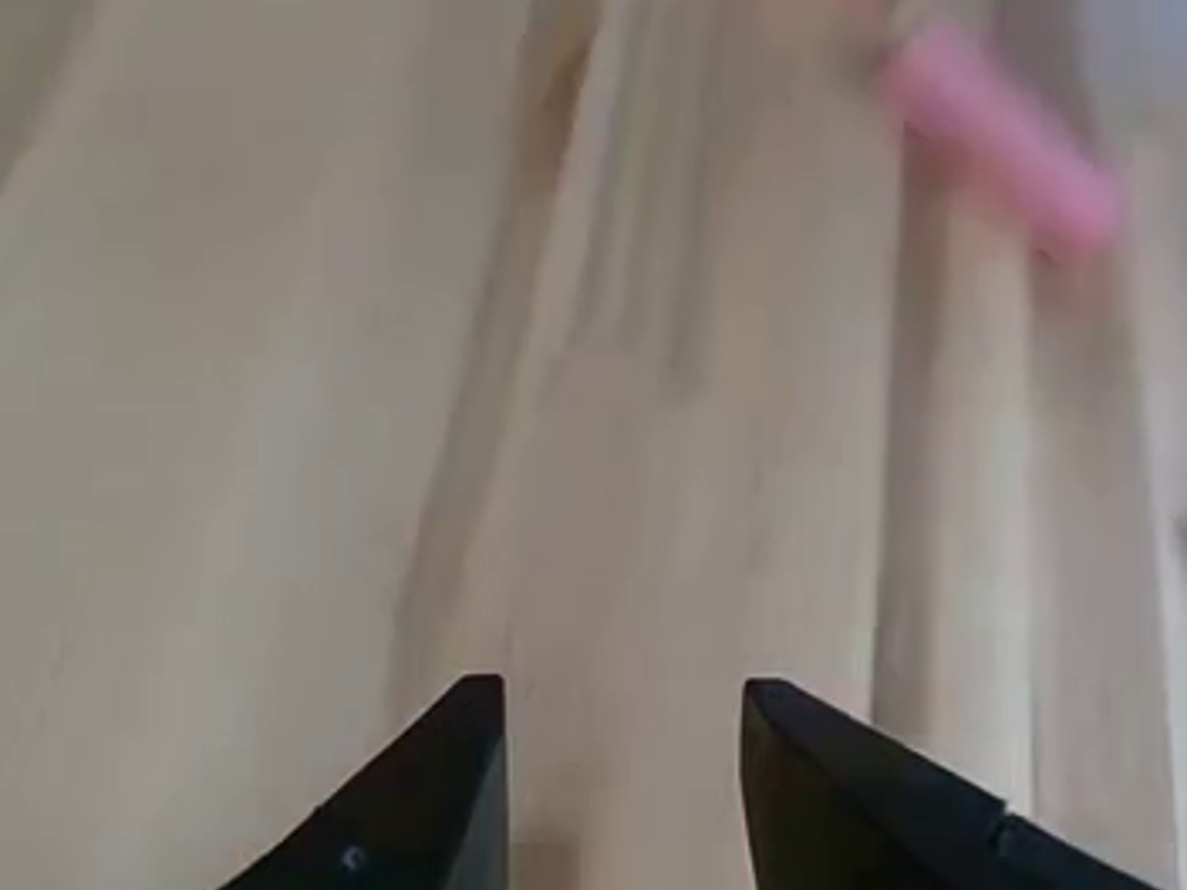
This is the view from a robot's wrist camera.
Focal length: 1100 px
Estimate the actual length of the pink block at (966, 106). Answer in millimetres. Roughly 75 mm
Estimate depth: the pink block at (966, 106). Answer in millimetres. Roughly 281 mm
